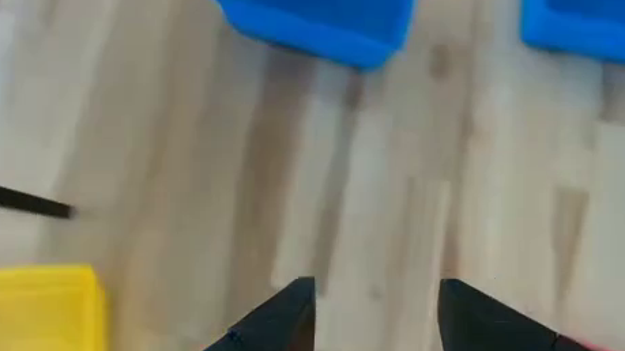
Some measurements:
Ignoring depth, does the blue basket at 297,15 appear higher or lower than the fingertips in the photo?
higher

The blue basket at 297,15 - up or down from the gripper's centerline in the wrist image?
up

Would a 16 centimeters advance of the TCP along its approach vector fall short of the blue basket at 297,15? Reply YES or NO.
YES

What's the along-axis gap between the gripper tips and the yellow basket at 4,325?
roughly 17.5 centimeters

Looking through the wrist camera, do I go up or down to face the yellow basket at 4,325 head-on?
down

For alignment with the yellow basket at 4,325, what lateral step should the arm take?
left 25.8 centimeters

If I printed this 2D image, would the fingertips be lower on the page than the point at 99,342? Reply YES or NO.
NO

